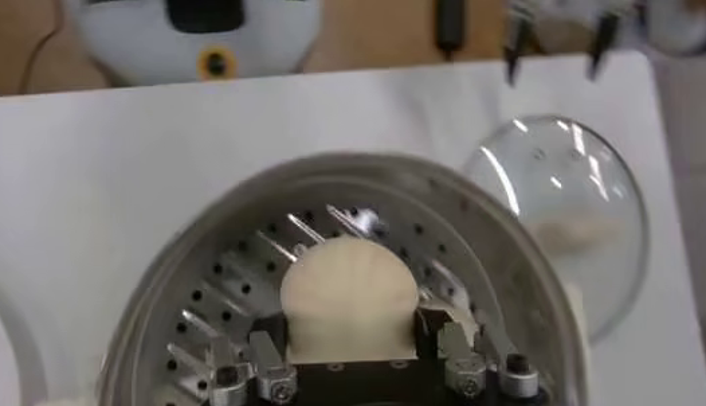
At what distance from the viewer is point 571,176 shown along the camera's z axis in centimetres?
57.2

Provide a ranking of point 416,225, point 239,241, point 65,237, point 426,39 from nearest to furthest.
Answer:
point 239,241, point 416,225, point 65,237, point 426,39

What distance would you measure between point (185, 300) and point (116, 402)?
0.079m

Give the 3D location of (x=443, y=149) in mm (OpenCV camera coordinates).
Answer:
(106, -62, 529)

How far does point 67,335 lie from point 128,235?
4.23 inches

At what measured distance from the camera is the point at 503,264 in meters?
0.337

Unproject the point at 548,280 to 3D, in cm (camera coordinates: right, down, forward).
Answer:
(13.4, 5.3, 30.9)

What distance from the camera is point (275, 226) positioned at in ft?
1.037

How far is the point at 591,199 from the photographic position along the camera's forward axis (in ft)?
1.891

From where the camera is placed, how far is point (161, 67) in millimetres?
892

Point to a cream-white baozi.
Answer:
(345, 295)

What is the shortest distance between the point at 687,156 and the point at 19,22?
1501mm

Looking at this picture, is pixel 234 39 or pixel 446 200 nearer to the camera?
pixel 446 200

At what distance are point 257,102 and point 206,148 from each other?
0.239ft

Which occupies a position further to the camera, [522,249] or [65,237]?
[65,237]

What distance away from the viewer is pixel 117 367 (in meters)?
0.221

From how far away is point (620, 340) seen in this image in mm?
578

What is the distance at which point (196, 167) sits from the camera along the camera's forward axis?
1.466ft
